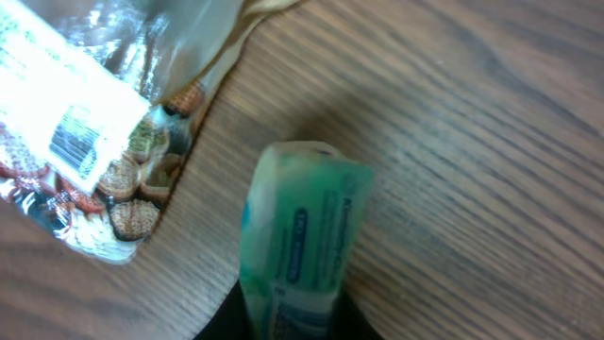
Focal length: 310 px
Q: In a sideways sweep starting at the far left edge of the camera view, does the gripper line up with the barcode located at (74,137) after or before its current spot?
A: before
Q: Supposing the image were spun a quarter turn twice, would the green packet located at (309,190) lie to the left or right of the barcode?
A: left
Q: Treated as a south-up map, would the green packet located at (309,190) lie to the south of the barcode?
A: no
